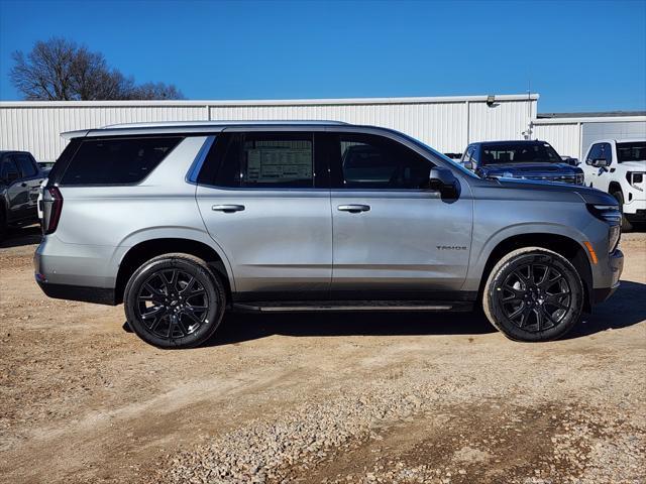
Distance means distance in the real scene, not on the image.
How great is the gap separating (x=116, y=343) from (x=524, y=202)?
12.3 feet

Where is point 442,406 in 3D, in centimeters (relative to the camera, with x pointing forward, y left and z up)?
(403, -76, -105)

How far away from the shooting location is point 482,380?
452 centimetres

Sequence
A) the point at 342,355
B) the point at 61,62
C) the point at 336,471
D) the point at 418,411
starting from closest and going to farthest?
the point at 336,471
the point at 418,411
the point at 342,355
the point at 61,62

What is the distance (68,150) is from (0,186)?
7889 millimetres

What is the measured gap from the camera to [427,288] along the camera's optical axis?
5.36 m

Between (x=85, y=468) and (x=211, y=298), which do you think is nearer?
(x=85, y=468)

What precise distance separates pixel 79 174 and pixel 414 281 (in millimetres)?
2974

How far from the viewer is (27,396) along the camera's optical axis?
4.32 meters

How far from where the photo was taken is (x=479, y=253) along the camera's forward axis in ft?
17.5

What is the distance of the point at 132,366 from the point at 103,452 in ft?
5.03

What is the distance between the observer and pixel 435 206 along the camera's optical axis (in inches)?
208

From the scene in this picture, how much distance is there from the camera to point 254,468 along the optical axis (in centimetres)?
324

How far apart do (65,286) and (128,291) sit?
567 mm

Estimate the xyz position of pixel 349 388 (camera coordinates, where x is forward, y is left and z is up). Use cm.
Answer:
(439, -19, -102)

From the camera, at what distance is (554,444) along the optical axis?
348cm

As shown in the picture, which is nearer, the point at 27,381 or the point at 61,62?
the point at 27,381

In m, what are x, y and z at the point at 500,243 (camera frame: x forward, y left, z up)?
(5.41, -1.52, -0.01)

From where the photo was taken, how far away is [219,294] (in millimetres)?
5289

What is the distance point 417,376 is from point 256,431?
142 cm

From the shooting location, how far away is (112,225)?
5207mm

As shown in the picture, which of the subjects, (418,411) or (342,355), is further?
(342,355)

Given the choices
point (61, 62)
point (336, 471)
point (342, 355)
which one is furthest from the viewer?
point (61, 62)
